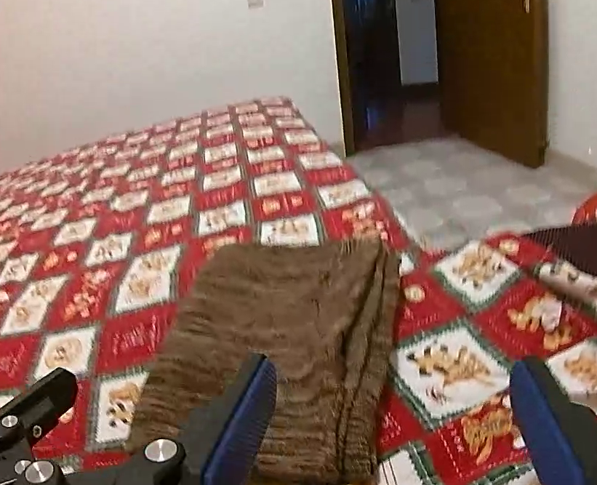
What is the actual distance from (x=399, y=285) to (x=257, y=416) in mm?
339

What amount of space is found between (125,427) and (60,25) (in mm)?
2408

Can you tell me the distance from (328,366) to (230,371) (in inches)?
3.35

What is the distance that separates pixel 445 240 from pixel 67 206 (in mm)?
1375

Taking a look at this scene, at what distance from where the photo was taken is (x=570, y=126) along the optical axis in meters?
1.948

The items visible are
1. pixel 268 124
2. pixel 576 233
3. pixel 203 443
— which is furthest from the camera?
pixel 268 124

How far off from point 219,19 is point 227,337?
229.8cm

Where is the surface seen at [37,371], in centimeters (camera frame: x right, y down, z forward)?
(-29.3, 13.5, 41.8)

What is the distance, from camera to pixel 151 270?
57.8 centimetres

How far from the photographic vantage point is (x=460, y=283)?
0.404m

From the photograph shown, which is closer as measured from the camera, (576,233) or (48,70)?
(576,233)

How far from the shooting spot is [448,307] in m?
0.379

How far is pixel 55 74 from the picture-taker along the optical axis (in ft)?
6.804

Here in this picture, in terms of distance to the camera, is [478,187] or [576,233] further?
[478,187]

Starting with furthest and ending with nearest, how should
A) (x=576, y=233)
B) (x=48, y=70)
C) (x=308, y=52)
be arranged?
(x=308, y=52) > (x=48, y=70) > (x=576, y=233)

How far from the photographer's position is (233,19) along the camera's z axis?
7.381ft

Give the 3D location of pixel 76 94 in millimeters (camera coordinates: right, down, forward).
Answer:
(-1247, -785, 2153)

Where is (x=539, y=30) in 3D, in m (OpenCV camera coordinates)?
(1.185, -1.115, 1.872)

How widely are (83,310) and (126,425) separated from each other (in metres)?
0.224

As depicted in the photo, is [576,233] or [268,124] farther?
[268,124]

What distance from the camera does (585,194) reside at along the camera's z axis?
185.6 centimetres

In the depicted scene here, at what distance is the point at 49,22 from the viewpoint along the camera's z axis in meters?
1.949

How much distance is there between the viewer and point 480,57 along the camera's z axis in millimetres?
2401
